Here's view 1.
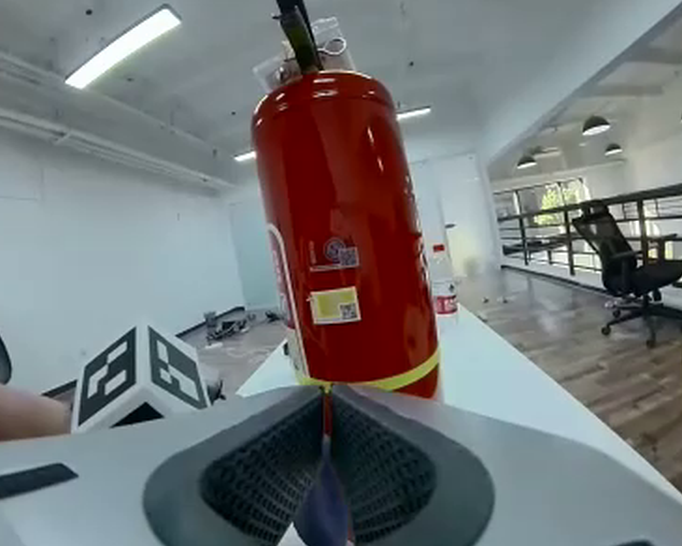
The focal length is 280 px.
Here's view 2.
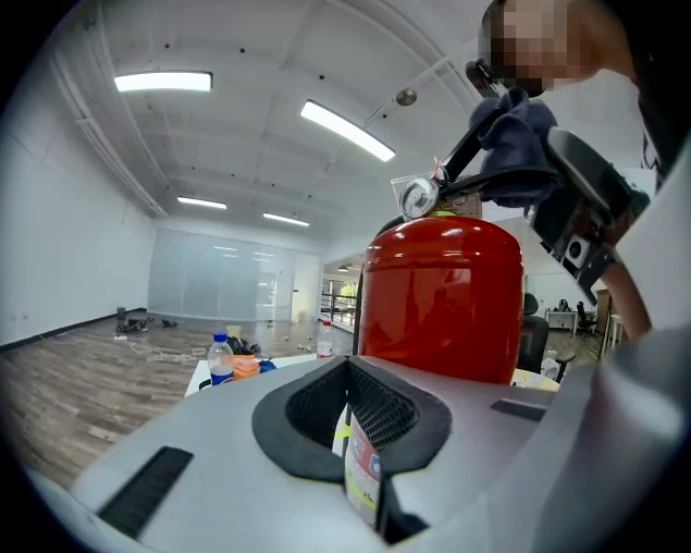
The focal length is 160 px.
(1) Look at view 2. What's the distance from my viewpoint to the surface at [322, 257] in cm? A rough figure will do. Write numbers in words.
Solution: Five hundred seventy-nine centimetres
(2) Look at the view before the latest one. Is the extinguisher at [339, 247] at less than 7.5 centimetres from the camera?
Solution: No
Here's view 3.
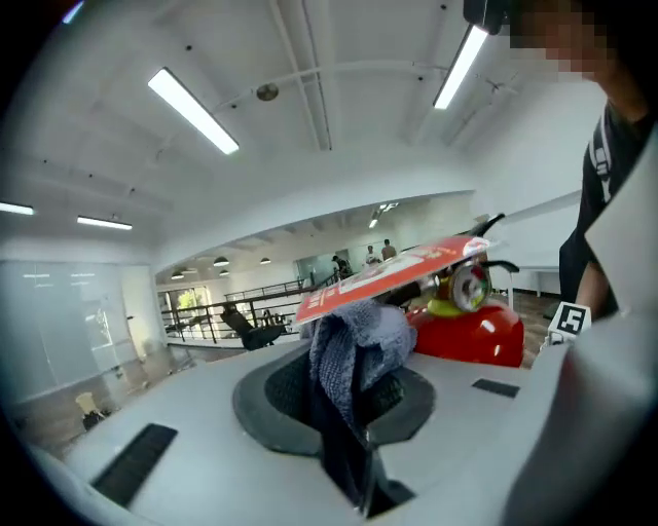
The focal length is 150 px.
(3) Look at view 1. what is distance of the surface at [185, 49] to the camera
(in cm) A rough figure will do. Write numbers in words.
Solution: Two hundred fifty-one centimetres
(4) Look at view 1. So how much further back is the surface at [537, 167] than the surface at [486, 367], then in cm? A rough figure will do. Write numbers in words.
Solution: Three hundred seventy-five centimetres
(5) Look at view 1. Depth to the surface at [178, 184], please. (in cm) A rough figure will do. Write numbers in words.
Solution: Four hundred forty-four centimetres
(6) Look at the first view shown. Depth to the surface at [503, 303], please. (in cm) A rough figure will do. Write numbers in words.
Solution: Three hundred eighteen centimetres
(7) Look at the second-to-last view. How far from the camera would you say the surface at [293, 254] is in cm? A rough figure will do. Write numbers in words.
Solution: Five hundred seventeen centimetres
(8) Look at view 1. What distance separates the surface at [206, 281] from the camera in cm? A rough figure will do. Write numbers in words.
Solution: Four hundred eighty-eight centimetres
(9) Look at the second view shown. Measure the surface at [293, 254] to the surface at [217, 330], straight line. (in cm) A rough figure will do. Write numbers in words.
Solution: Three hundred ten centimetres
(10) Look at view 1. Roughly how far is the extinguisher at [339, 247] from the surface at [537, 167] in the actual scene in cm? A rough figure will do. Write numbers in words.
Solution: Five hundred sixty-seven centimetres
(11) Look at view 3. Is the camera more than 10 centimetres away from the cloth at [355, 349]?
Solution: No
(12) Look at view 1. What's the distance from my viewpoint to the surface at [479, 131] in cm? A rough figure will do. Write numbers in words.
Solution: Four hundred sixty-nine centimetres
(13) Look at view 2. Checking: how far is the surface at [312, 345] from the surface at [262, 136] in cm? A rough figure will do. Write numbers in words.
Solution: Four hundred nine centimetres
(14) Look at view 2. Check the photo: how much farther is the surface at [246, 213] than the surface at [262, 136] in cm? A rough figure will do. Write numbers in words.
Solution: Two hundred ten centimetres
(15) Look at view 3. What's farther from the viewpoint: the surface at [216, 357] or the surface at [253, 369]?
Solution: The surface at [216, 357]
